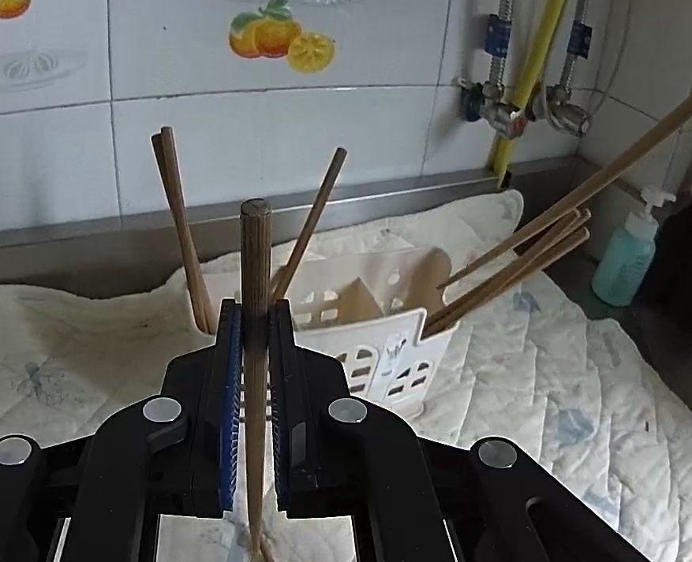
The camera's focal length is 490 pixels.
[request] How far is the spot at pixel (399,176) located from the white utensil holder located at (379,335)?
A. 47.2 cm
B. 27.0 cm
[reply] B
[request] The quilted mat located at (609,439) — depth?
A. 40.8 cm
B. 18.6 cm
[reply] A
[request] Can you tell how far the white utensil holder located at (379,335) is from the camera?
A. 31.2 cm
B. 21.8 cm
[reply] A
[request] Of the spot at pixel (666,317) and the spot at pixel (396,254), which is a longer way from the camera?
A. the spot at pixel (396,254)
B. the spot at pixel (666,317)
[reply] B
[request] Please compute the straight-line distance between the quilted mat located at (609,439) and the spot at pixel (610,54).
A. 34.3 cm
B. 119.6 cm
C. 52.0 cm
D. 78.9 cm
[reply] C
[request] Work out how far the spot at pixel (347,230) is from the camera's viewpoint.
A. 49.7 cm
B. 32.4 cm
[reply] A
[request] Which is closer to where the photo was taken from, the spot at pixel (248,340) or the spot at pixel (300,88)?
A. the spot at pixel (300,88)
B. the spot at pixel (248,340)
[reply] B
